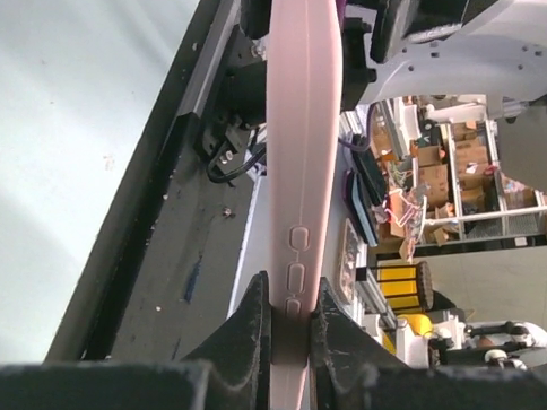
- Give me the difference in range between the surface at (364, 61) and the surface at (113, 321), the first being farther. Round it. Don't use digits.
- ten centimetres
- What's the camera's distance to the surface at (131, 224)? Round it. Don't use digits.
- thirty-four centimetres
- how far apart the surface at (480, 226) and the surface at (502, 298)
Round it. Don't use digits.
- ninety-three centimetres
